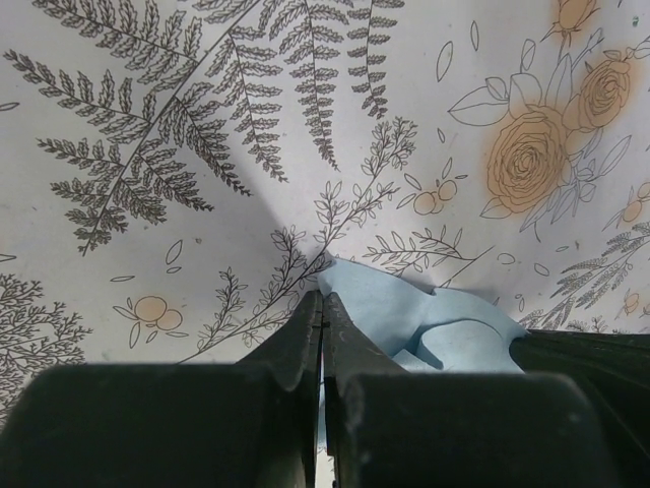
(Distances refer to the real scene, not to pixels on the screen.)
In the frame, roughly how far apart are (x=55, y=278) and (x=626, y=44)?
220 millimetres

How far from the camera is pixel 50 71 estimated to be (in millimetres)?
100

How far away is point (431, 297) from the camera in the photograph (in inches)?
6.64

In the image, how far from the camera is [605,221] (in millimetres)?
189

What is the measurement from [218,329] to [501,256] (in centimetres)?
12.4

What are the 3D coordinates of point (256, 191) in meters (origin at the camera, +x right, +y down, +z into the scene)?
(-0.023, -0.018, 0.129)

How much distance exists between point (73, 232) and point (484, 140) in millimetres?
143

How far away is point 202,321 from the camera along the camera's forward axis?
5.53 inches

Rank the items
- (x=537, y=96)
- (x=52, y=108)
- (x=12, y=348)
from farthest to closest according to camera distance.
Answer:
(x=537, y=96) → (x=12, y=348) → (x=52, y=108)

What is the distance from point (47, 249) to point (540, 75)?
6.97 inches

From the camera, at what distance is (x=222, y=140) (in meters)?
0.119

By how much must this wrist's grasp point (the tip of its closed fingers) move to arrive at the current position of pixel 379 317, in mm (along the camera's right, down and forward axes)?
(24, 9, 13)

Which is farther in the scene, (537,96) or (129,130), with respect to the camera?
(537,96)

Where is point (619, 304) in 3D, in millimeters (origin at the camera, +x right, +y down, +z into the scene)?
(164, 32, 220)

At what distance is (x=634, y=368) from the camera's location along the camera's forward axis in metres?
0.127

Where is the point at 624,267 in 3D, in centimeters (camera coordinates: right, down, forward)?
(15.8, 1.1, 20.8)

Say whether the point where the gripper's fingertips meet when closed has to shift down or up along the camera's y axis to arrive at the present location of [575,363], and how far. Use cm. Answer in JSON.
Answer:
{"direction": "down", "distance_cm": 2.3}

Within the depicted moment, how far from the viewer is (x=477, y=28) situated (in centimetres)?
13.1

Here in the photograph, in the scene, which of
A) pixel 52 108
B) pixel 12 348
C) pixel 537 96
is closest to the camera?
pixel 52 108

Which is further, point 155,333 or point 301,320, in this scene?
point 155,333

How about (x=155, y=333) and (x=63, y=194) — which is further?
(x=155, y=333)

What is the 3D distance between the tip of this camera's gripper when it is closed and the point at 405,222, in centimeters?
4.4

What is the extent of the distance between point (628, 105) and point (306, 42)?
0.466ft

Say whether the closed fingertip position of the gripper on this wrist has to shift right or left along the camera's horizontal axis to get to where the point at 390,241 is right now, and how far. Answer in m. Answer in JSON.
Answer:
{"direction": "right", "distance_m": 0.027}

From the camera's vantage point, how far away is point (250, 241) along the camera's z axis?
13.5 centimetres

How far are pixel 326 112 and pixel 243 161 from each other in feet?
0.101

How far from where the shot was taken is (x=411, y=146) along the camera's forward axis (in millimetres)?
140
